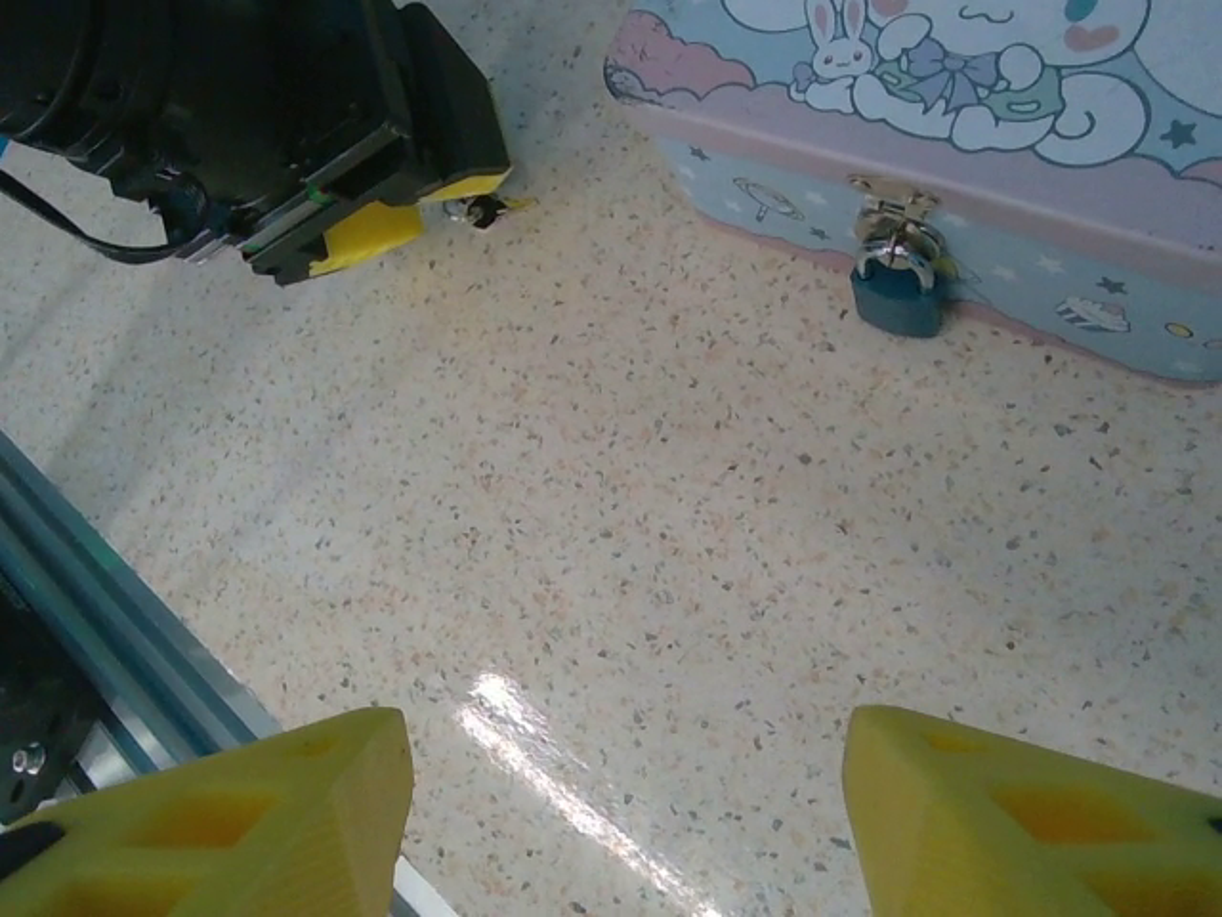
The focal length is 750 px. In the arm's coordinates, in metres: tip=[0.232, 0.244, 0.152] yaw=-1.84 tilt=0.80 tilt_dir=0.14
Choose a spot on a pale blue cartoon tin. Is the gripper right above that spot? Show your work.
Pale blue cartoon tin: at (995, 113)
Spot straight below the gripper: (811, 697)
Gap right in the image ≈ 0.061 m
Gap up in the image ≈ 0.122 m
Image right, in the arm's axes = (cos(yaw), sin(yaw)) = (cos(-1.84), sin(-1.84)) = (-0.266, -0.964)
Image up, in the arm's axes = (-sin(yaw), cos(yaw)) = (0.964, -0.266)
Move = gap right * image right + gap up * image up = 0.061 * (-0.266, -0.964) + 0.122 * (0.964, -0.266) = (0.101, -0.091) m
Goal = tip + move = (0.232, 0.244) + (0.101, -0.091) = (0.333, 0.153) m
Distance to move = sqrt(0.101^2 + (-0.091)^2) = 0.136 m
Lined up (within 0.02 m)? 0.136 >= 0.02, so no
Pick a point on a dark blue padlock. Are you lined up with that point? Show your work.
Dark blue padlock: at (896, 297)
Spot straight below the gripper: (811, 697)
Gap right in the image ≈ 0.037 m
Gap up in the image ≈ 0.108 m
Image right, in the arm's axes = (cos(yaw), sin(yaw)) = (cos(-1.84), sin(-1.84)) = (-0.266, -0.964)
Image up, in the arm's axes = (-sin(yaw), cos(yaw)) = (0.964, -0.266)
Move = gap right * image right + gap up * image up = 0.037 * (-0.266, -0.964) + 0.108 * (0.964, -0.266) = (0.094, -0.064) m
Goal = tip + move = (0.232, 0.244) + (0.094, -0.064) = (0.326, 0.180) m
Distance to move = sqrt(0.094^2 + (-0.064)^2) = 0.114 m
Lined up (within 0.02 m)? 0.114 >= 0.02, so no
